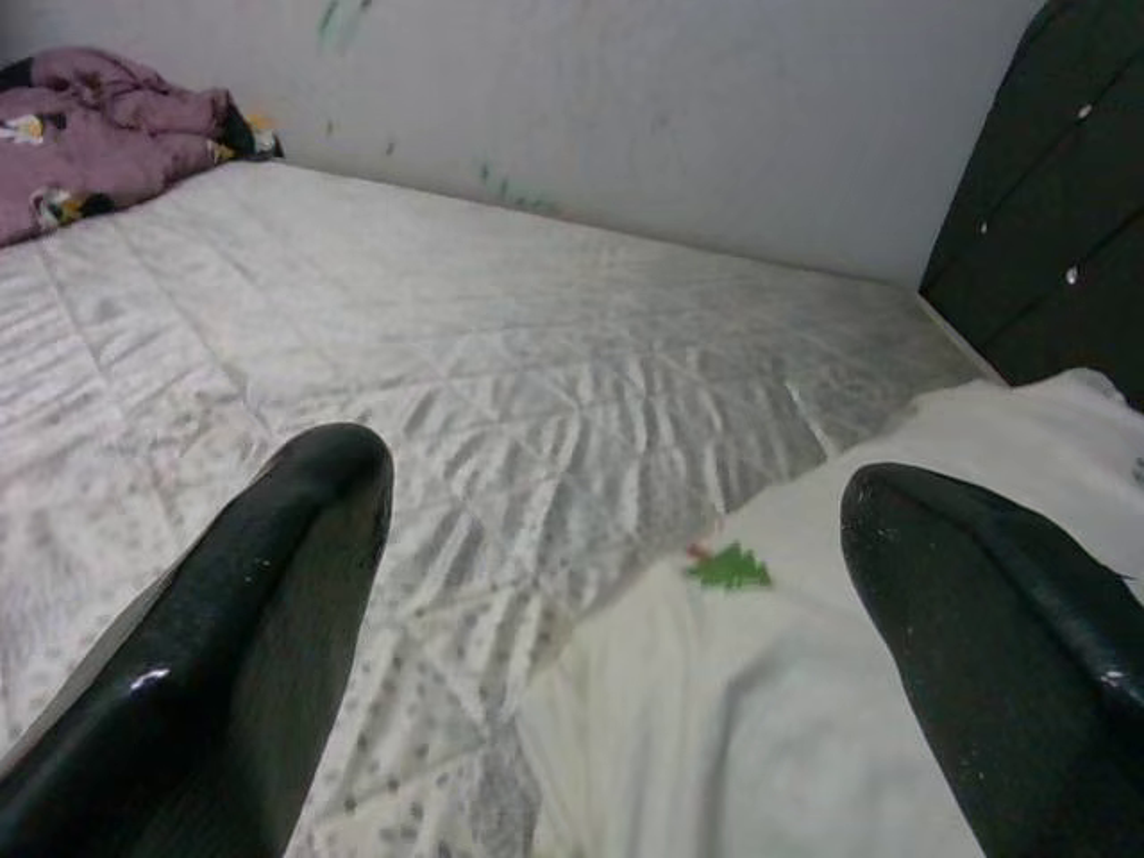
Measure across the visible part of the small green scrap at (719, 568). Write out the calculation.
True size ≈ 3.8 cm
Edge pixels: (687, 573), (763, 562)
Size in the image = √((763 - 687)² + (573 - 562)²) = 77 px
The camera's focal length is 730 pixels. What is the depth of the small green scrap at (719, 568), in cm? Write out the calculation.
Depth = focal length × true size / size in the image = 730 × 3.8 / 77 = 36.0 cm
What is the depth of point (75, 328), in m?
0.70
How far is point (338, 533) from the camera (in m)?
0.08
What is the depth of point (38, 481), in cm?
50.3
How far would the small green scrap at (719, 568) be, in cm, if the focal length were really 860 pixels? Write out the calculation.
Depth = focal length × true size / size in the image = 860 × 3.8 / 77 = 42.4 cm
